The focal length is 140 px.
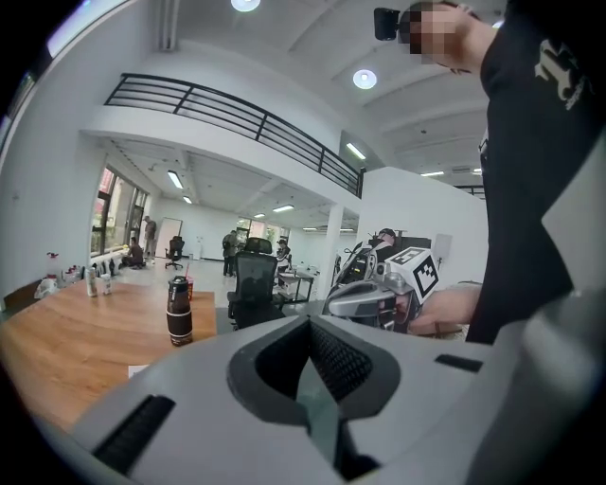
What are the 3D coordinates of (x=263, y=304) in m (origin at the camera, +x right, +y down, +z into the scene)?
(-0.519, 0.751, 1.620)

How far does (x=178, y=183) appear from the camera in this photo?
9.113 ft

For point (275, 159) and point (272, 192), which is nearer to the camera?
point (275, 159)

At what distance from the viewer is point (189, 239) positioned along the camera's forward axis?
5.364 m

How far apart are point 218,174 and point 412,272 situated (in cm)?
406.3

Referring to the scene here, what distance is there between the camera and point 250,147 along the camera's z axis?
6.767ft

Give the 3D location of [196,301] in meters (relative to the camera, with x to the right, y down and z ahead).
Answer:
(-0.671, 0.359, 0.709)

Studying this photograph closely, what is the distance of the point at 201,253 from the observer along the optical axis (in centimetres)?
568.8

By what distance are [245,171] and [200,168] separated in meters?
1.198

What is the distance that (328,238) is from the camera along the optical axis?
3.517 metres

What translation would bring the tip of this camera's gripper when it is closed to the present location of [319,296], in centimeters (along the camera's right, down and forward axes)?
(31.8, 125.4, 326.9)

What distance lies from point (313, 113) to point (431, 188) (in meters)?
3.363

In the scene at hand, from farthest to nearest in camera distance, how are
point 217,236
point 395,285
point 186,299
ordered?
point 217,236 > point 186,299 > point 395,285

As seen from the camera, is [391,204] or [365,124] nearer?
[391,204]

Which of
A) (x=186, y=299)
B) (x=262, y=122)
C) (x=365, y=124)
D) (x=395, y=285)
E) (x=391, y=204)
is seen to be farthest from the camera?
(x=365, y=124)

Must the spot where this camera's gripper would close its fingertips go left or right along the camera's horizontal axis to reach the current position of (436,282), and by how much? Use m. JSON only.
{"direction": "right", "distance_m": 0.226}

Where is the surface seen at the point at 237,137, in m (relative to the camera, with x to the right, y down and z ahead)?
(-1.143, -1.745, 1.908)

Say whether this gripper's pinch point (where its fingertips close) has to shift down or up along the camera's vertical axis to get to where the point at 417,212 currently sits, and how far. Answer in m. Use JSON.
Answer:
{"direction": "up", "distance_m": 0.710}

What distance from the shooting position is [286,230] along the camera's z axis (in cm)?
591.2

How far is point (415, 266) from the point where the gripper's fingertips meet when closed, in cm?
18.5

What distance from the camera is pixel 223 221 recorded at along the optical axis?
606.1 centimetres

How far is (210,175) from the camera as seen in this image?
307.2 centimetres

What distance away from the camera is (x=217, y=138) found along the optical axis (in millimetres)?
1732

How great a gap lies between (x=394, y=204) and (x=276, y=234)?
439.5 cm

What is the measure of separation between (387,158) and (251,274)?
6055 millimetres

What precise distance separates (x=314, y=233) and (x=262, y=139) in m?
3.974

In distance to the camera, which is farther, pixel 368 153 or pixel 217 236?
pixel 217 236
